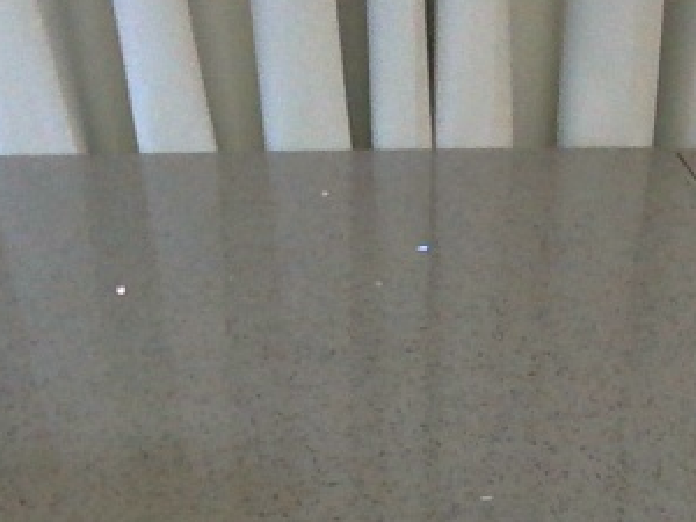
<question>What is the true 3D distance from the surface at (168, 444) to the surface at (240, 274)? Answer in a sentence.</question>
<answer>From the surface at (168, 444) to the surface at (240, 274) it is 16.3 centimetres.</answer>
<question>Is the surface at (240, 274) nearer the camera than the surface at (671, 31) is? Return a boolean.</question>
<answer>True</answer>
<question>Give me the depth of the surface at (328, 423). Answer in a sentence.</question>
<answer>In camera coordinates, the surface at (328, 423) has a depth of 40.0 centimetres.</answer>
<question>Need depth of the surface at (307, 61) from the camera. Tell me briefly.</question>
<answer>The depth at the surface at (307, 61) is 69.7 centimetres.</answer>
